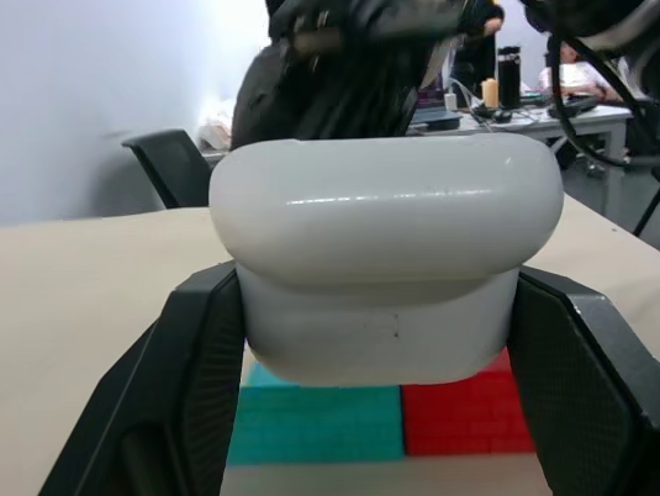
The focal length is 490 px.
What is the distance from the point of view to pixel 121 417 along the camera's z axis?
0.062 m

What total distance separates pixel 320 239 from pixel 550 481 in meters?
0.052

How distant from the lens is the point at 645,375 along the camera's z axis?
0.200 feet

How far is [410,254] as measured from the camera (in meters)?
0.073

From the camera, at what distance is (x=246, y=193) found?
0.246 ft

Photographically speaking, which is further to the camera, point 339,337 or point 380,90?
point 380,90

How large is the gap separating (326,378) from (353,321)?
14mm

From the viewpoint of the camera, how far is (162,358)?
0.066m

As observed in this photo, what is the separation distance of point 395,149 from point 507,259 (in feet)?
0.081

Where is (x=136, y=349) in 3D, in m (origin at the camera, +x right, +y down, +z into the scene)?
(-0.027, 0.014, 0.069)

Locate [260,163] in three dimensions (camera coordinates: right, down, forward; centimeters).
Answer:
(-1.1, -1.4, 7.8)

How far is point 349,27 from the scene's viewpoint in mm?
156

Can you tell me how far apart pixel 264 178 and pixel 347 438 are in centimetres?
14.6

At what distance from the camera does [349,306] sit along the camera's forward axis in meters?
0.082

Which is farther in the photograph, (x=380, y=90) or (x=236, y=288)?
(x=380, y=90)

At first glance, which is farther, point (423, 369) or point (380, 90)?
point (380, 90)

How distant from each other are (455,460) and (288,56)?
0.165m

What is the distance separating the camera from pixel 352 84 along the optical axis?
0.167 m

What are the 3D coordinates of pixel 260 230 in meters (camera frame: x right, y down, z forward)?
(-0.010, -0.003, 0.073)

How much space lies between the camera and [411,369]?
0.087 meters
